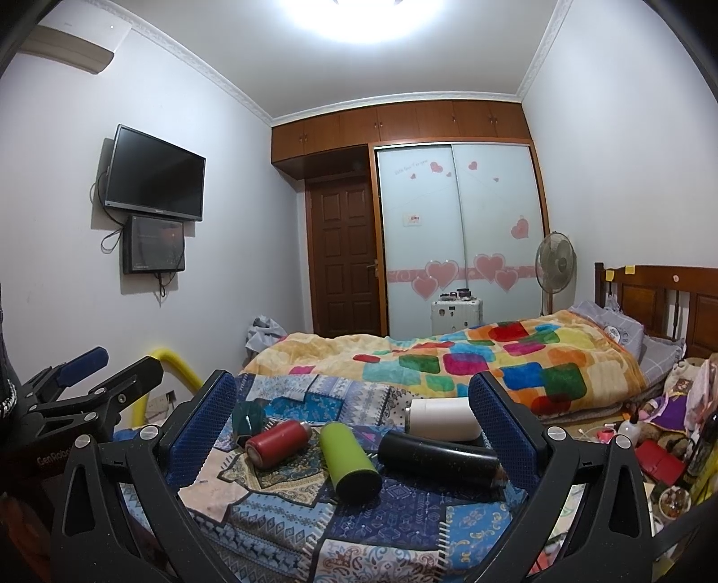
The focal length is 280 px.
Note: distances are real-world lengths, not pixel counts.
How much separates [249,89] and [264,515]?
2.704 m

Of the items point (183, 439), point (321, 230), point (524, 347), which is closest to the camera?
point (183, 439)

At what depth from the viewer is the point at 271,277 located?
8.371 feet

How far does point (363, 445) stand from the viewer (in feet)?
1.552

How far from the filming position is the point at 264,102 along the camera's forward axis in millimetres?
2055

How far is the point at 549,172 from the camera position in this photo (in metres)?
1.738

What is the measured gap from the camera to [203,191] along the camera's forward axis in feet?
4.925

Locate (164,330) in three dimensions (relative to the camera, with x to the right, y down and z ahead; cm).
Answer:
(-103.7, 18.5, 128.8)

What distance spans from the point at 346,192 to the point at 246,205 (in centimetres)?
128.3

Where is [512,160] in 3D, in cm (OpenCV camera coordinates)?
(145.7, -123.5, 196.5)

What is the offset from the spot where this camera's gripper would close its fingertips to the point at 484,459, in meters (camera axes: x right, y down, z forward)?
(0.182, 0.185, 0.171)

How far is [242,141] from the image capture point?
199.3 centimetres

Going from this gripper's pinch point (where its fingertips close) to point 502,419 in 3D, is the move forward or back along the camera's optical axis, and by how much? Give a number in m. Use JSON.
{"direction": "back", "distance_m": 0.046}

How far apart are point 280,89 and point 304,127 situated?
1.741ft

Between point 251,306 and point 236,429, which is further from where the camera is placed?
point 251,306

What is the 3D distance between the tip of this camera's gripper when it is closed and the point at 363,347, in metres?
1.116

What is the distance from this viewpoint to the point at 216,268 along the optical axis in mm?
1769

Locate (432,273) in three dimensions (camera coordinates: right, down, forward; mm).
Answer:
(697, -202, 2289)

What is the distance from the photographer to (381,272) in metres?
2.377

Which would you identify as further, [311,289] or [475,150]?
[311,289]

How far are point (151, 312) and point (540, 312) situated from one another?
9.236ft

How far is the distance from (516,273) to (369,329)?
1671 mm

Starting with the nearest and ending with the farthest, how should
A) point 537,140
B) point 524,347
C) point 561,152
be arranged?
1. point 524,347
2. point 561,152
3. point 537,140

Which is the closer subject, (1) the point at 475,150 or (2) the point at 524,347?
(2) the point at 524,347

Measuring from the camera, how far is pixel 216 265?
1780 millimetres

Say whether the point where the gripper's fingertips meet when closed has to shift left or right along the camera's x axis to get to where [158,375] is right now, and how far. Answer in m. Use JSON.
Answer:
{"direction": "left", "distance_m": 0.117}

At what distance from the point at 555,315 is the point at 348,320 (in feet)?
7.437
